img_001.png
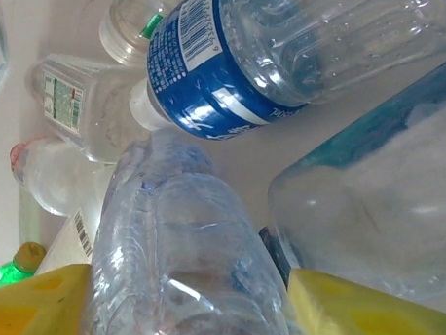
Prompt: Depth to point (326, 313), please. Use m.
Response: 0.073 metres

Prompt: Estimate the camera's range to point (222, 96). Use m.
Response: 0.140 metres

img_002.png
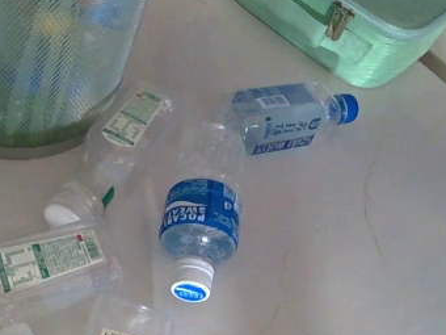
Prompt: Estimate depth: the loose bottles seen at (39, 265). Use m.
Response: 0.326 metres

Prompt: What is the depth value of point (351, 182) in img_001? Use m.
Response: 0.125 metres

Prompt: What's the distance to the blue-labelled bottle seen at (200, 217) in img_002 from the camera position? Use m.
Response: 0.393 metres

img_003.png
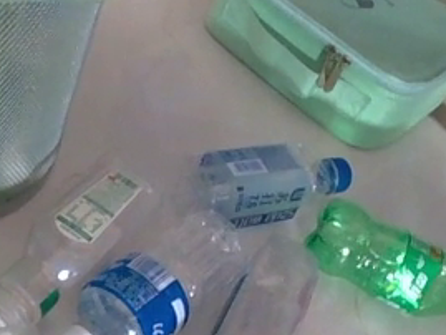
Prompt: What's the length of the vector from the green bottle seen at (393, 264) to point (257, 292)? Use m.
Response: 0.134 metres

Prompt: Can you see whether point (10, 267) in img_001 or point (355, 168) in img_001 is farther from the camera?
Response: Point (10, 267) in img_001

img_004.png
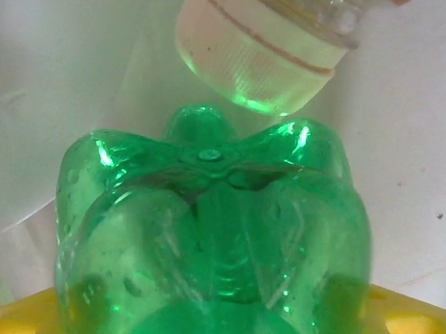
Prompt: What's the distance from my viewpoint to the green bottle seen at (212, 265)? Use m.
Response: 0.068 metres

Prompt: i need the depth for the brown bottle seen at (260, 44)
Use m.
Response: 0.062 metres

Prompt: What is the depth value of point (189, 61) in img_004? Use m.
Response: 0.072 metres

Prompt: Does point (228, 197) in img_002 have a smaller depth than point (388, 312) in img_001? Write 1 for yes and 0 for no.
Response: 0

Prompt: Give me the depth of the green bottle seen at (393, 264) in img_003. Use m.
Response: 0.526 metres

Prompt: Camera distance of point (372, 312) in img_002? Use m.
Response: 0.466 metres

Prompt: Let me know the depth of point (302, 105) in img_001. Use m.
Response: 0.147 metres

